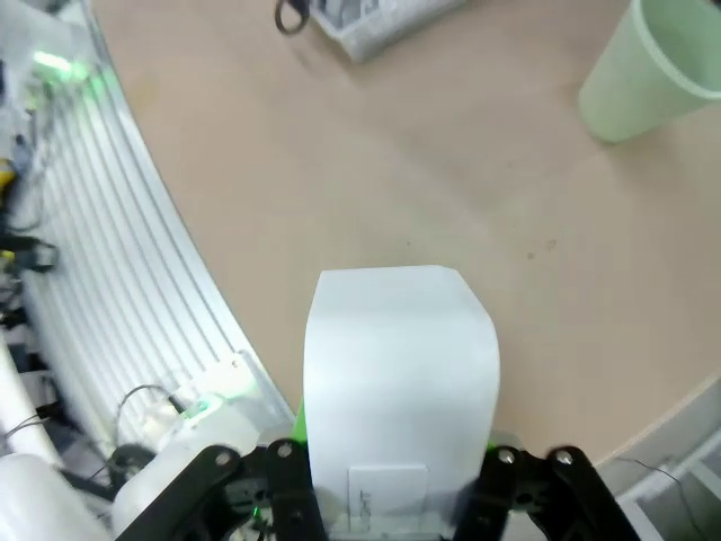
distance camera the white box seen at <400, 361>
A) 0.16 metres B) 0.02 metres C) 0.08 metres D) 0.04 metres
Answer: C) 0.08 metres
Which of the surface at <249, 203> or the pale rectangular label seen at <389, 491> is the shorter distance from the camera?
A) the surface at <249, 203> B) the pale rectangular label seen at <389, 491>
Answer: B) the pale rectangular label seen at <389, 491>
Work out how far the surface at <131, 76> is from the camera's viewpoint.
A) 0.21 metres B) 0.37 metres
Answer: B) 0.37 metres
